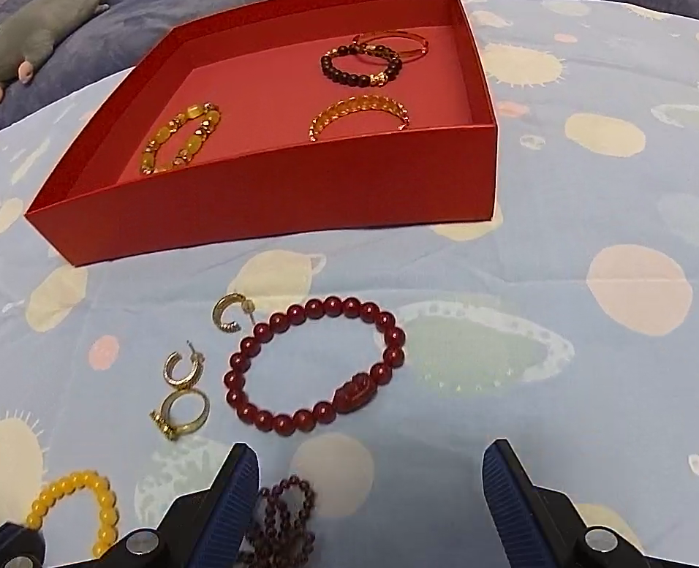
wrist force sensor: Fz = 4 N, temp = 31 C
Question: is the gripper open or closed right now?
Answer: open

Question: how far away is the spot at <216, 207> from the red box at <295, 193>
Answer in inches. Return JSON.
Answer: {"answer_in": 1.5}

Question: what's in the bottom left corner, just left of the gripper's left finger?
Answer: It's a string of round yellow beads, likely a bracelet.

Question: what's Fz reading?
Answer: 4 N

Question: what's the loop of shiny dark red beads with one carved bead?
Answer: a beaded bracelet

